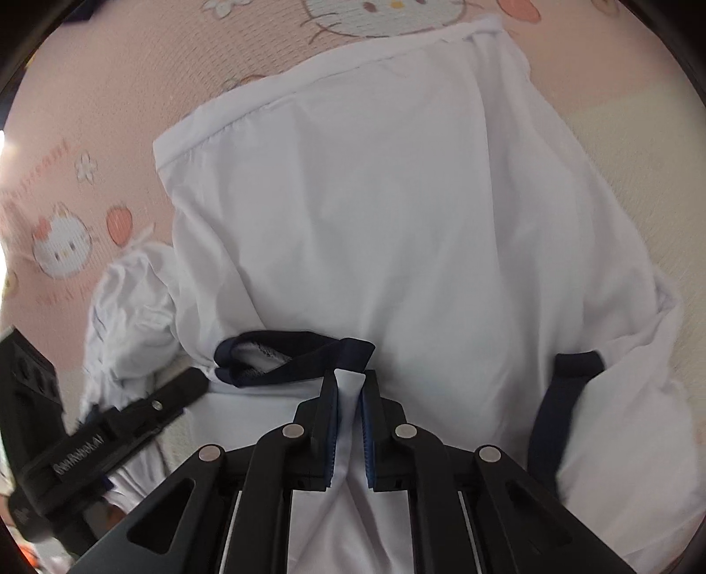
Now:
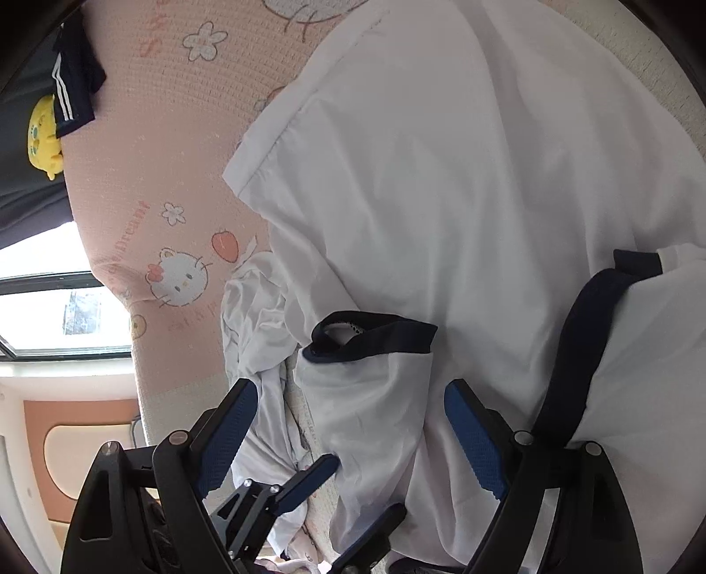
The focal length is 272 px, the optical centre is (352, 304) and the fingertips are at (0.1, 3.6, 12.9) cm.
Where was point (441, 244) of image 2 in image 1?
[386, 281]
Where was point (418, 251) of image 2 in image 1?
[359, 282]
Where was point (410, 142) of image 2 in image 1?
[380, 175]
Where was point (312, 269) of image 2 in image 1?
[219, 275]
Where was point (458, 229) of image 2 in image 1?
[411, 271]
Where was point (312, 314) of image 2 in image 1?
[216, 325]
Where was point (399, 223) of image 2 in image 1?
[343, 250]
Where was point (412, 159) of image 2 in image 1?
[378, 192]
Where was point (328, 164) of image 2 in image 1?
[274, 168]
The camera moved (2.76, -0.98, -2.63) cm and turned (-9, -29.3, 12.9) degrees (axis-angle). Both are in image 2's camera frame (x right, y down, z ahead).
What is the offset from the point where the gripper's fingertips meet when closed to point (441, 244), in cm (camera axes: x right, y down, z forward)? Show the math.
In image 1: (386, 281)
Lens distortion: small
Corrected for the turn = (386, 281) rotated by (9, 29.3, -12.9) degrees = (541, 198)
Disparity in x = 541 − 441 = 100 px
Pixels from centre = 541 − 352 = 189 px
Depth = (focal length × move right − pixels from centre × move ahead) / disparity = (272 × 2.76 − 189 × (-2.63)) / 100 = (750.72 − (-497.07)) / 100 = 1247.79 / 100 = 12.5 cm
Right of the camera ≈ 4.3 cm
Down from the camera ≈ -2.9 cm
Offset = (right, down, depth) − fingertips = (4.3, -2.9, 12.5) − (0.1, 3.6, 12.9) = (4.2, -6.5, -0.4) cm
Between the fingers? no
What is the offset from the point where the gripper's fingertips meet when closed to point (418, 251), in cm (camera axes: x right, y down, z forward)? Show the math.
In image 1: (359, 282)
Lens distortion: small
Corrected for the turn = (359, 282) rotated by (9, 29.3, -12.9) degrees = (503, 211)
Disparity in x = 503 − 418 = 85 px
Pixels from centre = 503 − 352 = 151 px
Depth = (focal length × move right − pixels from centre × move ahead) / disparity = (272 × 2.76 − 151 × (-2.63)) / 85 = (750.72 − (-397.13)) / 85 = 1147.85 / 85 = 13.5 cm
Right of the camera = (x − centre x) × depth / focal length = (418 − 352) × 13.5 / 272 = 3.3 cm
Down from the camera = (y − centre y) × depth / focal length = (251 − 304) × 13.5 / 272 = -2.6 cm
Offset = (right, down, depth) − fingertips = (3.3, -2.6, 13.5) − (0.1, 3.6, 12.9) = (3.2, -6.2, 0.6) cm
Between the fingers? no
